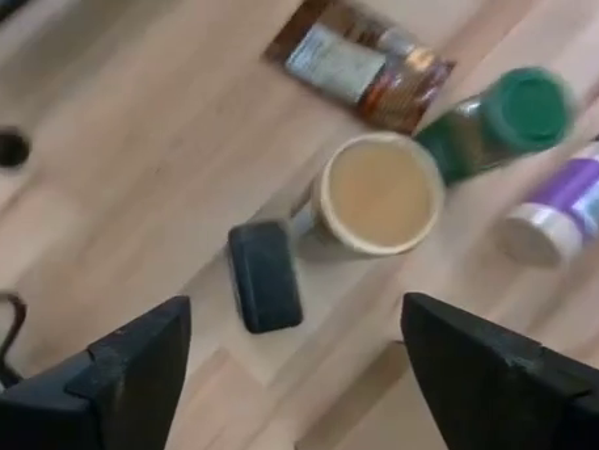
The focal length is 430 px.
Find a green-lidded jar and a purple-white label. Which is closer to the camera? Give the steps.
Green-lidded jar: pixel (509, 122), depth: about 21.2 cm
Purple-white label: pixel (585, 190), depth: about 27.8 cm
Depths: 21.2 < 27.8
Closer to the camera: green-lidded jar
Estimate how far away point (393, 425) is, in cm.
25.0
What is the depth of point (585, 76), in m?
0.335
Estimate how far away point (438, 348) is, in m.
0.087
